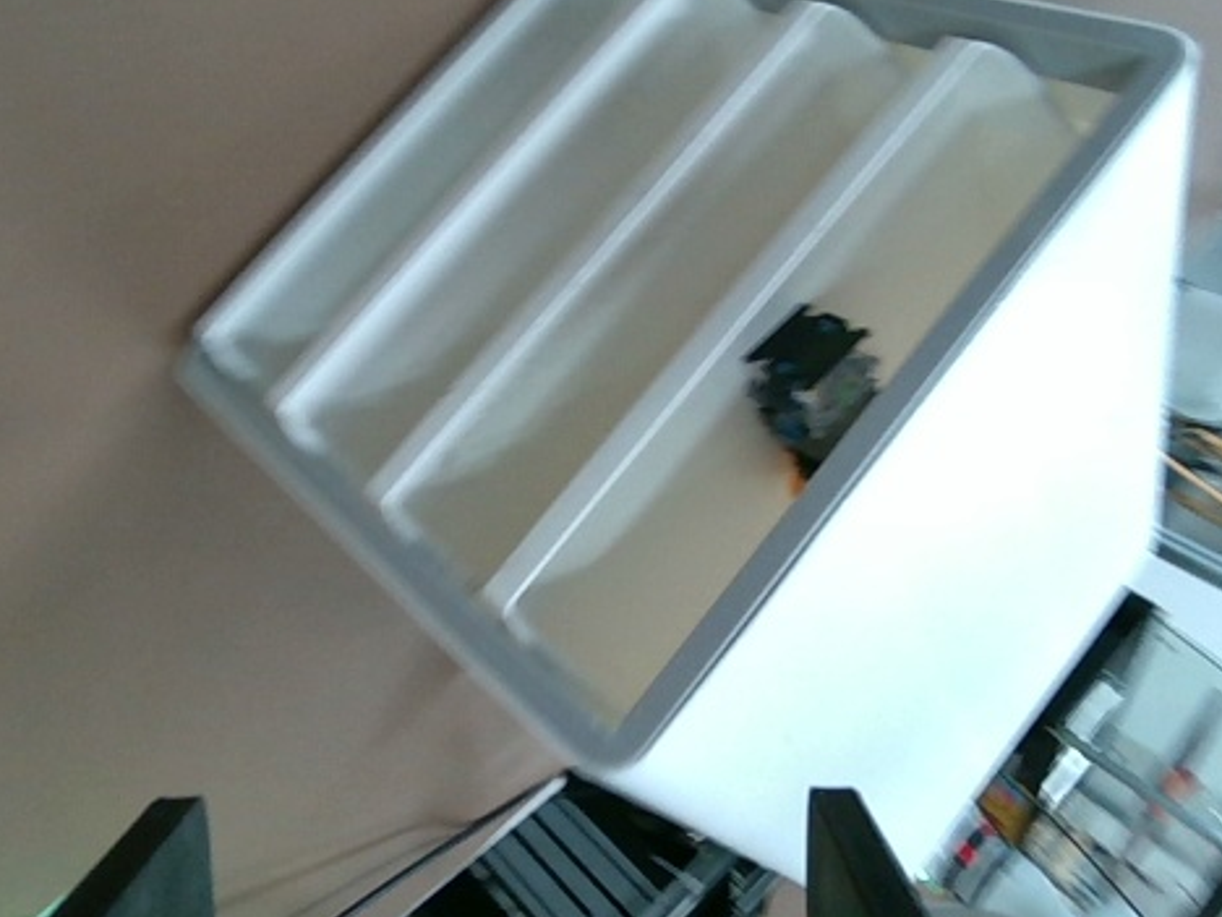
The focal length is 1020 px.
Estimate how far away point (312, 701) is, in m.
0.589
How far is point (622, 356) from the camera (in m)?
0.371
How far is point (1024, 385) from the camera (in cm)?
32.1
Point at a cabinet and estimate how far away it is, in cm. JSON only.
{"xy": [988, 526], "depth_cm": 35.2}
